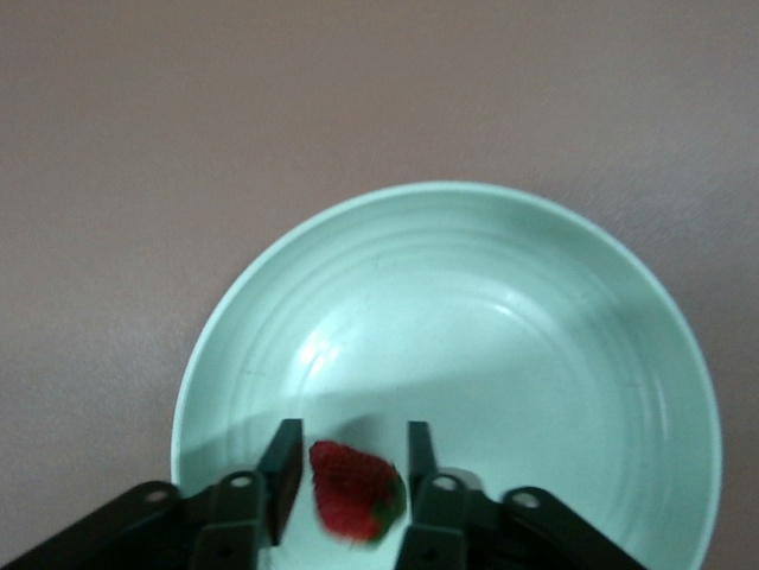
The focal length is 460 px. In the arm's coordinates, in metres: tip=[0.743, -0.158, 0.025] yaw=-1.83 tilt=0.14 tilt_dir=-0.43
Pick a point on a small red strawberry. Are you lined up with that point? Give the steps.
Small red strawberry: at (355, 492)
Spot straight below the gripper: (354, 464)
Offset right in the picture ~ 0.001 m
Offset up in the picture ~ -0.001 m
Picture right, in the arm's axes = (cos(yaw), sin(yaw)) = (cos(-1.83), sin(-1.83)) = (-0.256, -0.967)
Picture up, in the arm's axes = (-sin(yaw), cos(yaw)) = (0.967, -0.256)
Move = offset right * picture right + offset up * picture up = 0.001 * (-0.256, -0.967) + (-0.001) * (0.967, -0.256) = (-0.001, -0.001) m
New position = tip + move = (0.743, -0.158) + (-0.001, -0.001) = (0.742, -0.159) m
Length of the move = sqrt((-0.001)**2 + (-0.001)**2) = 0.001 m
Lined up (within 0.02 m)? 0.001 < 0.02, so yes
